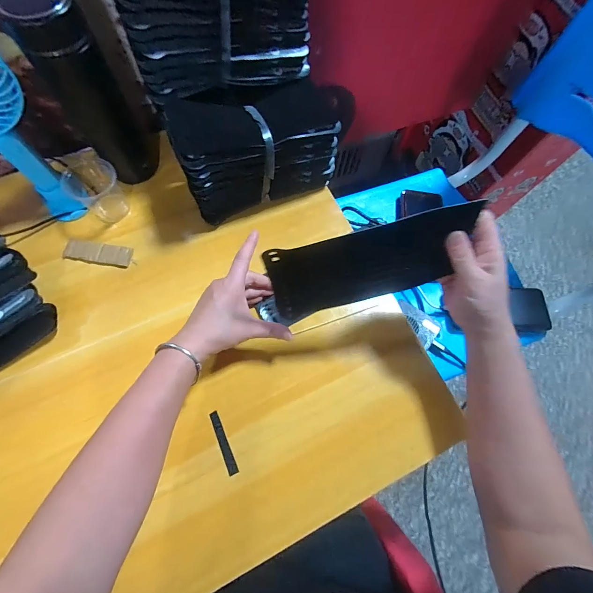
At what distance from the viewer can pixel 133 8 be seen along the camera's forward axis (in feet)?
1.01

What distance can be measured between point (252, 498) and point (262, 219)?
1.163 feet

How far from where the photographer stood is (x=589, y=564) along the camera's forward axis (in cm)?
27.3

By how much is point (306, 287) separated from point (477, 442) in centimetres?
24.3

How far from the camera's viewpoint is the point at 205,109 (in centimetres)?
40.6

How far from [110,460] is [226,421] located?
0.425 ft

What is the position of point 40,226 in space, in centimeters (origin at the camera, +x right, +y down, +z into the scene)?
(-36.1, -9.9, 43.6)

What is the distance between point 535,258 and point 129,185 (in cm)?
136.2

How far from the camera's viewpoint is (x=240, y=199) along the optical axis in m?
0.43

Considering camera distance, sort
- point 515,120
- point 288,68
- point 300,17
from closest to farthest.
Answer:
point 300,17
point 288,68
point 515,120

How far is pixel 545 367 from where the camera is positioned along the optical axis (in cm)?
99.5

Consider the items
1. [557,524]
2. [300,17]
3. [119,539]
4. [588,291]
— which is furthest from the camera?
[588,291]

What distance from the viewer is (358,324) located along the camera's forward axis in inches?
15.98

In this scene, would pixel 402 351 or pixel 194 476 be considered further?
pixel 402 351

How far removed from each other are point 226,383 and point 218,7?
424 mm

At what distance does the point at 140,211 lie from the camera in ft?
1.49

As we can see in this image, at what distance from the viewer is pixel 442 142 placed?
1.03 meters

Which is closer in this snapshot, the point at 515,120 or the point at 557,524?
the point at 557,524

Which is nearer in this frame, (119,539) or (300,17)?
(119,539)

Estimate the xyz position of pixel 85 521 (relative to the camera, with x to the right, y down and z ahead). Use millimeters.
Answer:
(-160, 171, 234)

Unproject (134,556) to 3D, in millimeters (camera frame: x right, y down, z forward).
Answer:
(-164, 262, 311)

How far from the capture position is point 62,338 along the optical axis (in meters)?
0.39

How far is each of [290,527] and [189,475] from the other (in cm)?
12.3
